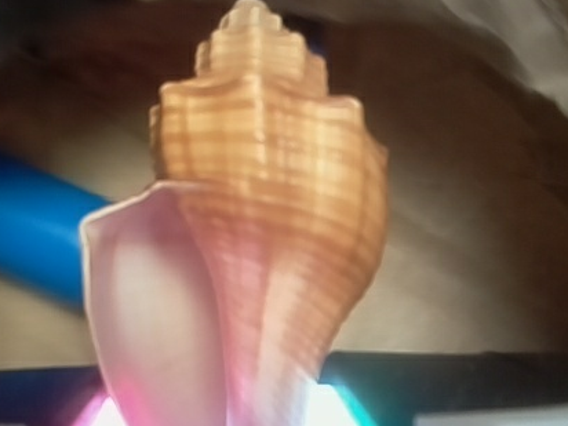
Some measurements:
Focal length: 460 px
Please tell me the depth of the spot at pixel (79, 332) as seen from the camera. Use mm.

Looks like 136 mm.

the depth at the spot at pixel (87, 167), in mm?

Looks like 150 mm.

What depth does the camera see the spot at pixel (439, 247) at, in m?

Its depth is about 0.174 m.

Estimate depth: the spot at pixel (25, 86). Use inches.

It's 6.0 in away.

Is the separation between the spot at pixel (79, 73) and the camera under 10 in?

Yes.

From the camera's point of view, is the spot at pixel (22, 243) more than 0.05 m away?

Yes.

